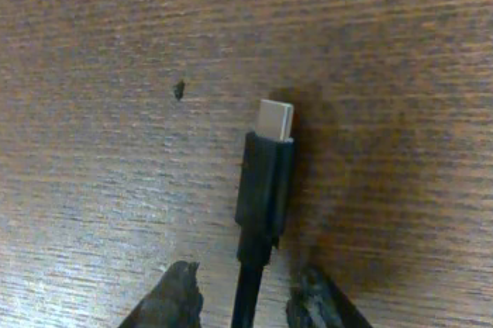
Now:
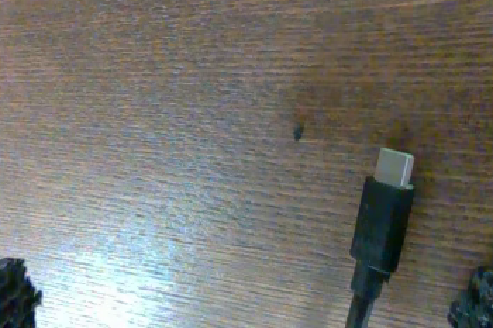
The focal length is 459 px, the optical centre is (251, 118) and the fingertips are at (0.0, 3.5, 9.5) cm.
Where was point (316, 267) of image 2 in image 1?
[212, 238]
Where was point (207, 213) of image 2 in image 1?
[101, 187]
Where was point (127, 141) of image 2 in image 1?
[15, 115]
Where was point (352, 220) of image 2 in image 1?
[238, 183]
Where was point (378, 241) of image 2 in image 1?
[260, 204]
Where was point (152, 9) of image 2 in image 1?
out of view
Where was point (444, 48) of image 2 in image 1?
out of view
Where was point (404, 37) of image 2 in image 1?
out of view
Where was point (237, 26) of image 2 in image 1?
out of view
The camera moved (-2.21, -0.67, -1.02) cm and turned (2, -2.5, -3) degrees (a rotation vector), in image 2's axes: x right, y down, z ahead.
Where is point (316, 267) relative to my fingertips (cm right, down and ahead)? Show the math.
Same point in image 1: (212, 238)
Lens distortion: small
Corrected for the turn = (212, 238) rotated by (-2, 2.5, 3) degrees = (225, 253)
Disparity in x = 225 − 316 = -91 px
Pixels from centre = 225 − 251 = -26 px
Depth = (focal length × move right − pixels from centre × move ahead) / disparity = (459 × (-2.21) − (-26) × (-1.02)) / (-91) = (-1014.39 − 26.52) / (-91) = -1040.91 / (-91) = 11.4 cm
Right of the camera = (x − centre x) × depth / focal length = (316 − 251) × 11.4 / 459 = 1.6 cm
Down from the camera = (y − centre y) × depth / focal length = (267 − 118) × 11.4 / 459 = 3.7 cm
Offset = (right, down, depth) − fingertips = (1.6, 3.7, 11.4) − (0.0, 3.5, 9.5) = (1.6, 0.2, 1.9) cm
If I closed now, would that point be between the fingertips? no
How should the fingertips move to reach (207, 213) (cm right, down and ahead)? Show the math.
Same point in image 1: (101, 187)
Lens distortion: small
Corrected for the turn = (101, 187) rotated by (-2, 2.5, 3) degrees = (118, 195)
Disparity in x = 118 − 207 = -89 px
Pixels from centre = 118 − 251 = -133 px
Depth = (focal length × move right − pixels from centre × move ahead) / disparity = (459 × (-2.21) − (-133) × (-1.02)) / (-89) = (-1014.39 − 135.66) / (-89) = -1150.05 / (-89) = 12.9 cm
Right of the camera = (x − centre x) × depth / focal length = (207 − 251) × 12.9 / 459 = -1.2 cm
Down from the camera = (y − centre y) × depth / focal length = (213 − 118) × 12.9 / 459 = 2.7 cm
Offset = (right, down, depth) − fingertips = (-1.2, 2.7, 12.9) − (0.0, 3.5, 9.5) = (-1.2, -0.8, 3.4) cm
If I closed now, would that point be between the fingertips? no
